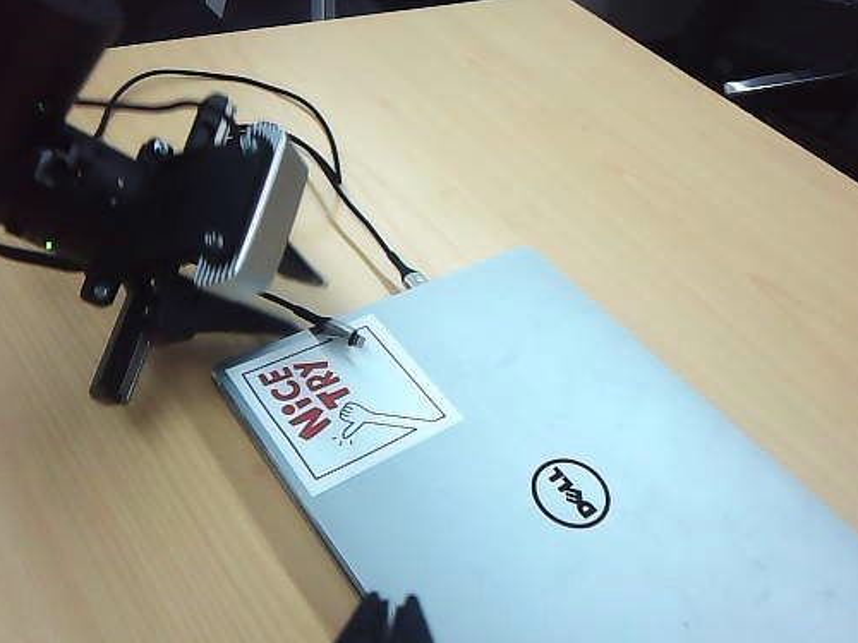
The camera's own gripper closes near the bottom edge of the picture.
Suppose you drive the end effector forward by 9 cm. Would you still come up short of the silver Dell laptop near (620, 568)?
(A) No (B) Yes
(B)
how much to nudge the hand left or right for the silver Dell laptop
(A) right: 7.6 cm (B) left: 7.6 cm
(A)
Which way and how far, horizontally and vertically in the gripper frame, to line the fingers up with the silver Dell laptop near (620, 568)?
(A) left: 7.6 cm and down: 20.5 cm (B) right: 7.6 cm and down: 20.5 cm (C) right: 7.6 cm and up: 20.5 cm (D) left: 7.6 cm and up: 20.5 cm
(B)
